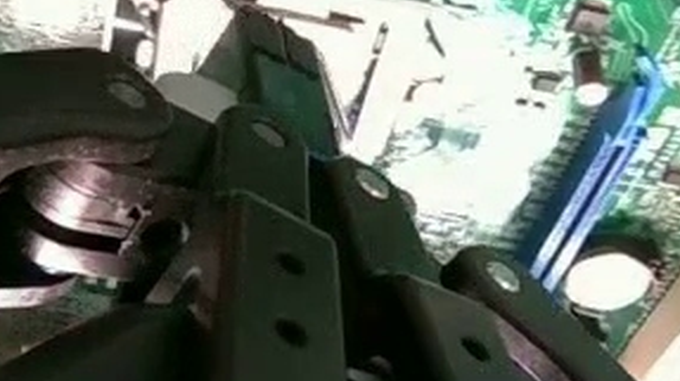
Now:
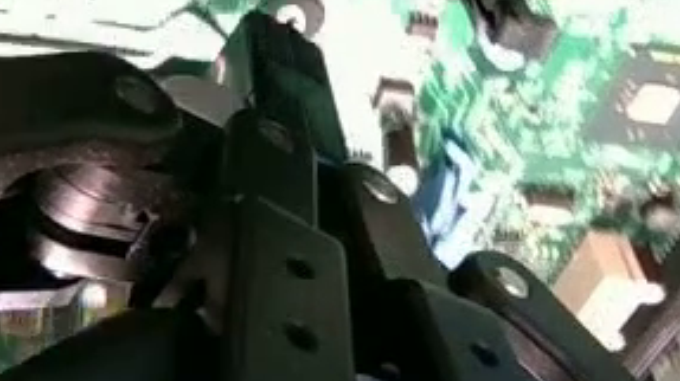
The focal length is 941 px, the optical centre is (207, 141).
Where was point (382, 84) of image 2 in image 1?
[579, 5]
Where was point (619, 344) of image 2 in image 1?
out of view
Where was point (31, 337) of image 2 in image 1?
hidden
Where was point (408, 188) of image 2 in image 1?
[597, 99]
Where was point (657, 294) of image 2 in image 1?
out of view
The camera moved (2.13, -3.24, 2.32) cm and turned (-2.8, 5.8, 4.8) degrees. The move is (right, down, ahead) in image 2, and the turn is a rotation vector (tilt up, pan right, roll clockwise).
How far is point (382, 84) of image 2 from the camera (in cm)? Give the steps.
Same point in image 1: (579, 5)
Lens distortion: small
Without the rotation = (579, 5) rotated by (2.8, -5.8, -4.8) degrees = (462, -63)
Disparity in y = -63 − 84 = -147 px
Pixels from centre = -63 − 141 = -204 px
Depth = (focal length × move down − pixels from centre × move ahead) / disparity = (941 × (-3.24) − (-204) × 2.32) / (-147) = (-3048.84 − (-473.28)) / (-147) = -2575.56 / (-147) = 17.5 cm
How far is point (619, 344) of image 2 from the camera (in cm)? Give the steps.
Same point in image 1: out of view, so can't triangulate
Estimated depth ≈ 20.8 cm
